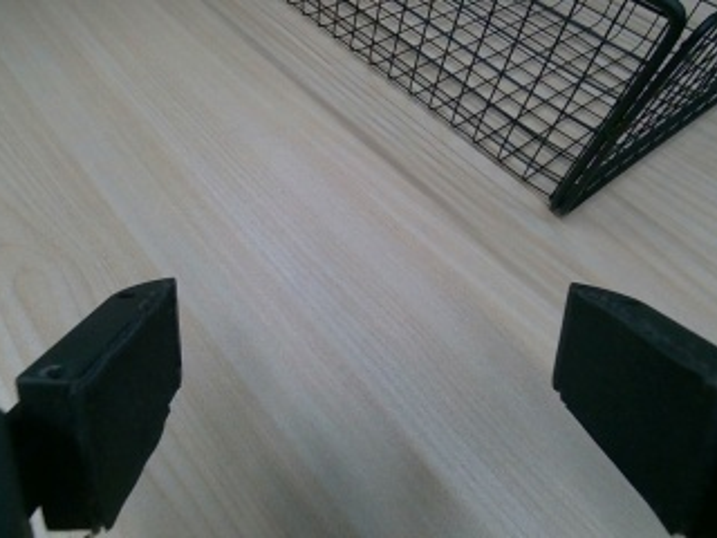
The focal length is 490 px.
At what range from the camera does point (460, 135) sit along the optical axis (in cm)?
21.3

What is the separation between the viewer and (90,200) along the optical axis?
168 mm

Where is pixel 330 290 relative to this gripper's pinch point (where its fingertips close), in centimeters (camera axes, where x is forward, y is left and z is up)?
(4.9, 0.9, -0.1)

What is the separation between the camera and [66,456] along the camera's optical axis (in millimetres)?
61

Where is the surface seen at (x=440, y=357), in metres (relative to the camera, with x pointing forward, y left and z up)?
(0.153, -0.025, -0.027)

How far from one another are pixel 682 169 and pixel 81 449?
245 millimetres

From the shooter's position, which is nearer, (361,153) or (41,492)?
(41,492)

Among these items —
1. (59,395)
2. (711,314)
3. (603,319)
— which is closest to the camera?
(59,395)

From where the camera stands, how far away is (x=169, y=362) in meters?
0.09

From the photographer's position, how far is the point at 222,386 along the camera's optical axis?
0.14m

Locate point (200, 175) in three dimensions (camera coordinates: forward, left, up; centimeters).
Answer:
(18.1, 6.0, 3.5)

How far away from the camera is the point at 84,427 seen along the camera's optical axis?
0.06 meters

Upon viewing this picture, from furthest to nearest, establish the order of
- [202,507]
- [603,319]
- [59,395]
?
[202,507] → [603,319] → [59,395]

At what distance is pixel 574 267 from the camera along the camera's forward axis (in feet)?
0.59

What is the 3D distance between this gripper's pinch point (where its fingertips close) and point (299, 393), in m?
0.04

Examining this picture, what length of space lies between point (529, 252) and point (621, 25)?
17.4 centimetres

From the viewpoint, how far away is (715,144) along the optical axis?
233 millimetres

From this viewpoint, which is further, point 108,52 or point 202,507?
point 108,52

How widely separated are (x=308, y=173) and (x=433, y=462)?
113mm

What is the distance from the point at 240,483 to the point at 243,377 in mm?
29

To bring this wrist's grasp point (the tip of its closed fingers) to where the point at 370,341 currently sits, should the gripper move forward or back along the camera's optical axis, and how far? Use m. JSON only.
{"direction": "forward", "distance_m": 0.041}

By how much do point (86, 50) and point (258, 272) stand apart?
0.15 m

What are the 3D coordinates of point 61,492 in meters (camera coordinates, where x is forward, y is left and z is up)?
(0.063, 0.040, -0.030)

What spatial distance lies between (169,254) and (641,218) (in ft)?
0.59

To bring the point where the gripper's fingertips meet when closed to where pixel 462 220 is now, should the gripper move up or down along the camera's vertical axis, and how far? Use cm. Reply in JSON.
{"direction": "up", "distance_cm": 2.4}

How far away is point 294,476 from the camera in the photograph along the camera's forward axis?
0.420 ft

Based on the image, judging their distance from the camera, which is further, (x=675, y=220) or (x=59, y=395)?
(x=675, y=220)
